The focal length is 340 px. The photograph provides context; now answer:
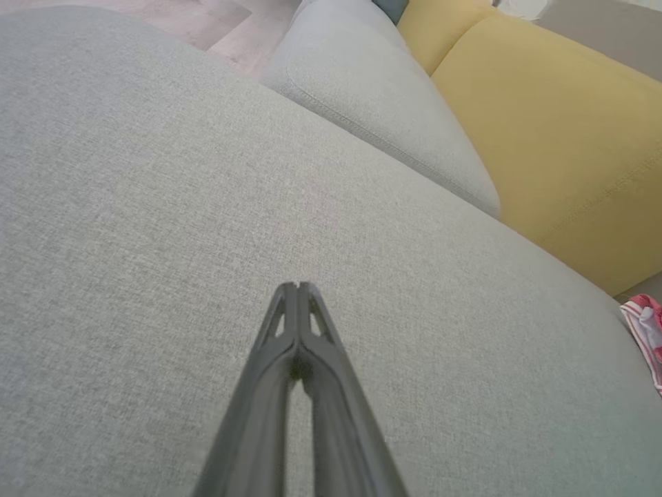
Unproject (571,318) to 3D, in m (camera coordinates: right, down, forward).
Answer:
(0.263, 0.077, 0.387)

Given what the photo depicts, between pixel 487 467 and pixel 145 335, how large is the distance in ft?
0.690

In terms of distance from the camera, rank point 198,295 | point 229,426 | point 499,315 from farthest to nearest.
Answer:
1. point 499,315
2. point 198,295
3. point 229,426

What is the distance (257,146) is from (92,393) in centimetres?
21.9

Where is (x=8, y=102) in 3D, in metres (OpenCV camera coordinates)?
(-0.195, -0.090, 0.182)

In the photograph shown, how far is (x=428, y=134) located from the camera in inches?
27.59

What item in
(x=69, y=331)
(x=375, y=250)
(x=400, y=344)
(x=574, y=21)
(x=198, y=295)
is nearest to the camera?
(x=69, y=331)

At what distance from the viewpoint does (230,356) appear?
159 mm

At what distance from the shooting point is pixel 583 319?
41.2cm

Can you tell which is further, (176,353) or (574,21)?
(574,21)

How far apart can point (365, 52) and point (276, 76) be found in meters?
0.372

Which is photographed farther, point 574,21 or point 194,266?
point 574,21

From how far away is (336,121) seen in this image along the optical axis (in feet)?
1.984

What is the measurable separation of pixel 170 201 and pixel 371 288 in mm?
144

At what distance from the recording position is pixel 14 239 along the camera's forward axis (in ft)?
0.447

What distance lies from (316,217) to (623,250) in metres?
0.746

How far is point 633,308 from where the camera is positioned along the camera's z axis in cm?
50.5

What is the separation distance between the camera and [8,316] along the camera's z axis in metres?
0.119

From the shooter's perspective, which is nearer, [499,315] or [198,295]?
[198,295]

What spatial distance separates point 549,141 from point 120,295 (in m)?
0.912

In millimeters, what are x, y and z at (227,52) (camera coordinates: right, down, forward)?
(-439, -835, 1418)

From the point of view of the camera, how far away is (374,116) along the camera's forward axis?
2.082 ft

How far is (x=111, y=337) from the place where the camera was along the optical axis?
0.136m
